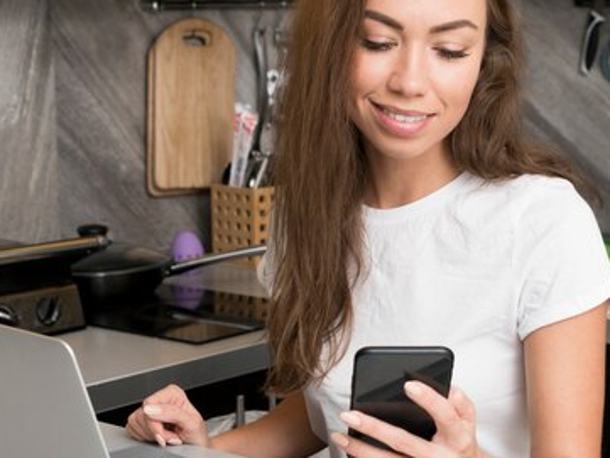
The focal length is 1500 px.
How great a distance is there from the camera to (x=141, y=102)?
2.95 metres

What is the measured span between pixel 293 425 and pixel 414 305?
254 millimetres

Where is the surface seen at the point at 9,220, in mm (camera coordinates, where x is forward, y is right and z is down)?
(2777, -543, -15)

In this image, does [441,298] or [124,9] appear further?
[124,9]

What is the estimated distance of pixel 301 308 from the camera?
1.75 meters

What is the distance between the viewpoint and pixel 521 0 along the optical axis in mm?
3193

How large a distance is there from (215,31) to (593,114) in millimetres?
799

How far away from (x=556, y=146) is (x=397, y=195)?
4.81 ft

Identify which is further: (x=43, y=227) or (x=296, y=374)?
(x=43, y=227)

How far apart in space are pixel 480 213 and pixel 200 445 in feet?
1.34

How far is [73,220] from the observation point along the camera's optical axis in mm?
2892

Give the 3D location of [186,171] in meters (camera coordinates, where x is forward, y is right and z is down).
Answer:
(3.03, -0.24, -0.12)

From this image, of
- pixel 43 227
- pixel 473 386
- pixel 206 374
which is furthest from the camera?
pixel 43 227

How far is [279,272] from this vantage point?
1.81 m

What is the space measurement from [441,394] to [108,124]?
175cm

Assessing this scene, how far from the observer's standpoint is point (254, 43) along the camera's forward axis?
3.11 meters

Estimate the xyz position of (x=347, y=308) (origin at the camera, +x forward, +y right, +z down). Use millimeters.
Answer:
(1751, 49, 93)

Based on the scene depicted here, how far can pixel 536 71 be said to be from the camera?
10.4 ft

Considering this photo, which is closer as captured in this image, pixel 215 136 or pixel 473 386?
pixel 473 386

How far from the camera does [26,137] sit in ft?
9.15

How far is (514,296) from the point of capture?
1643 mm

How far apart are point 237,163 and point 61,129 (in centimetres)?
37

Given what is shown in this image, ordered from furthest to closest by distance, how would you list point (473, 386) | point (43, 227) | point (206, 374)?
point (43, 227) > point (206, 374) > point (473, 386)
